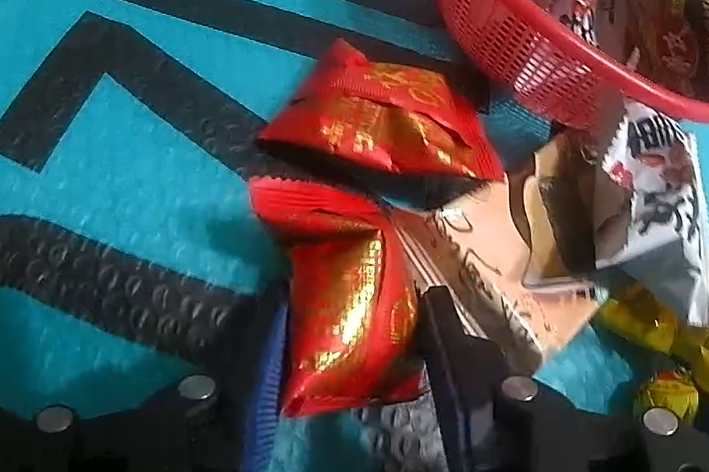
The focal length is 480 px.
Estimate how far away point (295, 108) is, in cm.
15.3
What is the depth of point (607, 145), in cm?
13.3
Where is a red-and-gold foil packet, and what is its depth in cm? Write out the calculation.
Position in the image: (353, 296)
Edge pixels: (291, 295), (409, 277)
Size in pixels = sqrt((409 - 291)^2 + (295 - 277)^2) = 119 px
Actual size ≈ 2.8 cm
Depth = focal length * actual size / size in pixels = 480 * 2.8 / 119 = 11.3 cm
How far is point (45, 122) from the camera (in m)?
0.138
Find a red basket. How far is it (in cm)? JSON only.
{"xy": [557, 74], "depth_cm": 15.7}
